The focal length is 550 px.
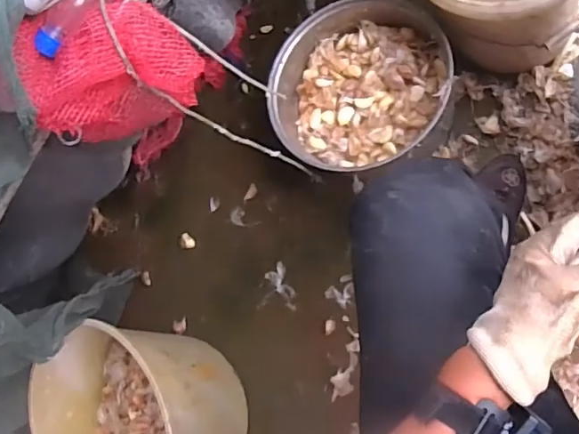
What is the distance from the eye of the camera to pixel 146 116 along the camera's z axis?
0.530 metres

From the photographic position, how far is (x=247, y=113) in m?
1.038

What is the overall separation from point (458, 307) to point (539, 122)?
54.5cm

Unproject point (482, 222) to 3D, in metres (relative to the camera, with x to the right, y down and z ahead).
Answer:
(0.145, 0.003, 0.393)

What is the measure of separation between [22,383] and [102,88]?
552mm

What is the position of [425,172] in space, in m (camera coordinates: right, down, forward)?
(0.099, -0.033, 0.392)

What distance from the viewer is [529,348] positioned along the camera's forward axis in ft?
0.986

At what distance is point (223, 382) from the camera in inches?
34.90

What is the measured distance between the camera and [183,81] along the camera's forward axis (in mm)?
470

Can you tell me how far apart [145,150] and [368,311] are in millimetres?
746

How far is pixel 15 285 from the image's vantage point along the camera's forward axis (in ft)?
2.333

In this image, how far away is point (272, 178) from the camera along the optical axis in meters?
0.976

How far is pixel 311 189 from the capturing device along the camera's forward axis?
3.118ft

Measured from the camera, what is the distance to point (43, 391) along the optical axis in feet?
2.654

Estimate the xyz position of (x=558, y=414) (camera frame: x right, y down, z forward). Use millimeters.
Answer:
(212, 160, 380)
